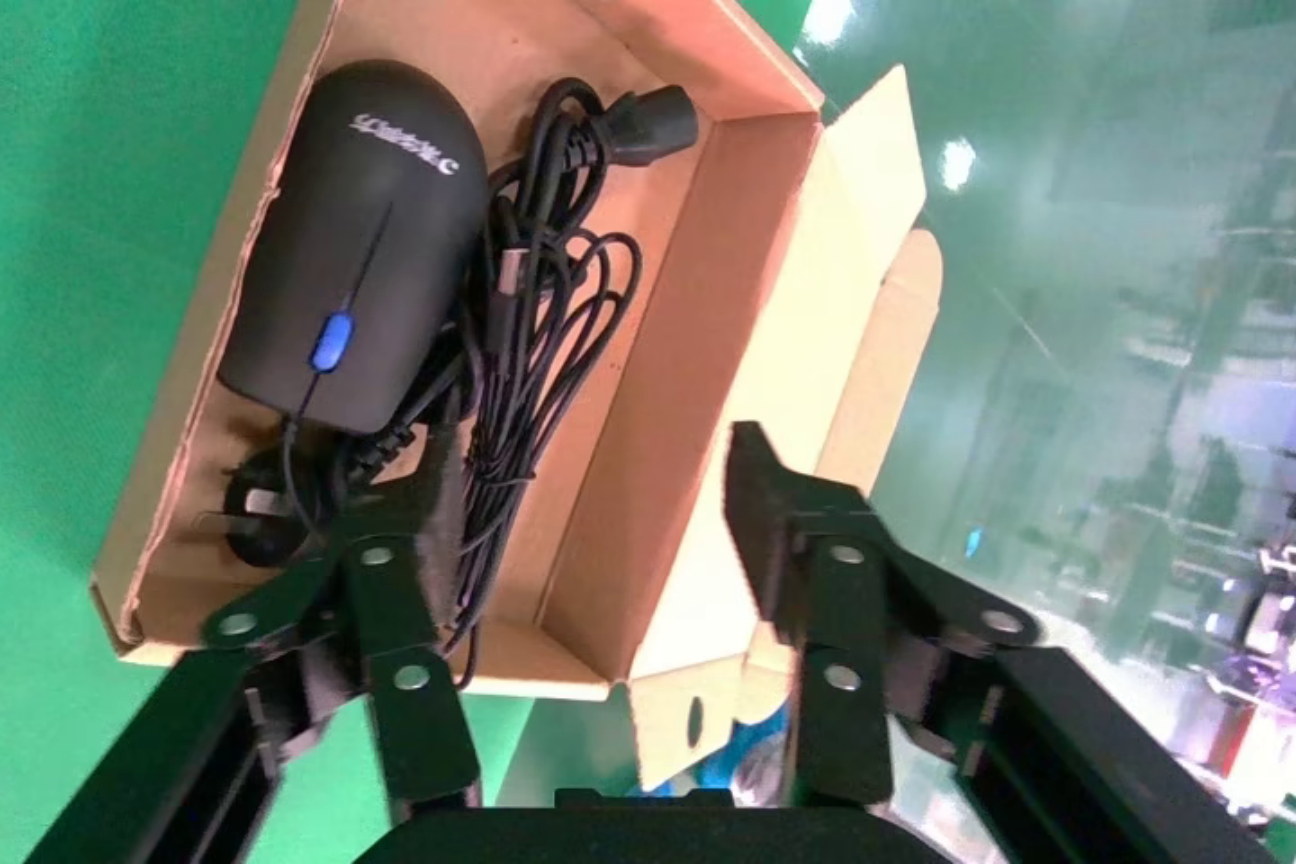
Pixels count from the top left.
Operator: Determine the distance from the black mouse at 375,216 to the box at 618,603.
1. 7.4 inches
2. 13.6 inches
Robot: 1
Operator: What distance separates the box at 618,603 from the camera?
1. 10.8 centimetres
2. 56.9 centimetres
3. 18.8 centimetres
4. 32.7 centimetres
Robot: 4
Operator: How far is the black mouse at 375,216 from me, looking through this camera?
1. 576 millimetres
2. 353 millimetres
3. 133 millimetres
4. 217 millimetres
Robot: 4
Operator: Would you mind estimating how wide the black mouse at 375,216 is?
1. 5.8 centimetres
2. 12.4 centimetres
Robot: 1
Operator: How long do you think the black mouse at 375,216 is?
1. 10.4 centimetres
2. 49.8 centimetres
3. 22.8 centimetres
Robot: 1
